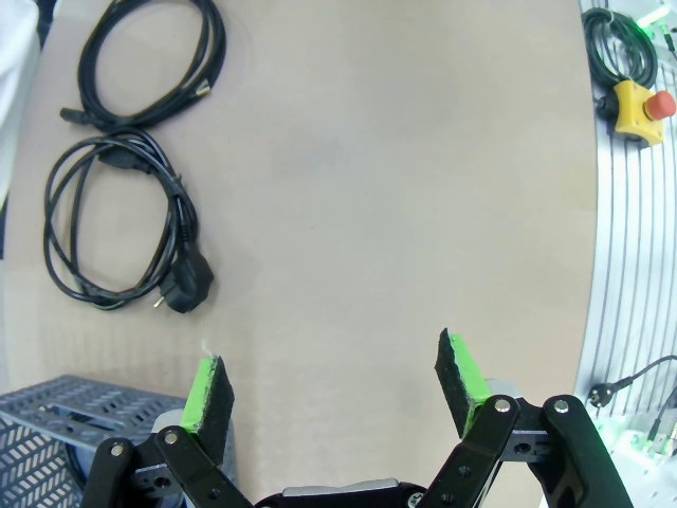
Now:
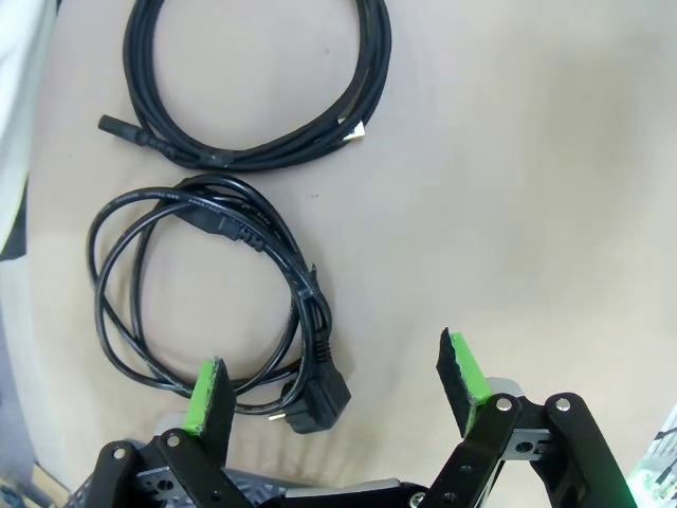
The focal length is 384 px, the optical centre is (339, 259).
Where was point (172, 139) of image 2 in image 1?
[101, 114]
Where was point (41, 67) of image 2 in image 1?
[27, 91]
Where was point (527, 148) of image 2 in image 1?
[324, 74]
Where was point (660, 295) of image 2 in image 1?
[502, 168]
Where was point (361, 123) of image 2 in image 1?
[206, 80]
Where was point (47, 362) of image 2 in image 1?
[10, 311]
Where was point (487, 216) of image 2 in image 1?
[300, 123]
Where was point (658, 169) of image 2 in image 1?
[456, 66]
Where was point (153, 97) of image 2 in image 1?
[92, 95]
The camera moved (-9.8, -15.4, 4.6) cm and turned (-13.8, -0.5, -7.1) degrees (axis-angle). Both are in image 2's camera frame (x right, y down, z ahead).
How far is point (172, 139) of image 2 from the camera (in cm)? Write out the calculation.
In image 1: (101, 114)
Lens distortion: too large to triangulate
Estimated depth ~ 20.0 cm
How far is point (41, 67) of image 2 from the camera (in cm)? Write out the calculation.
In image 1: (27, 91)
Lens distortion: too large to triangulate
Estimated depth ~ 19.6 cm
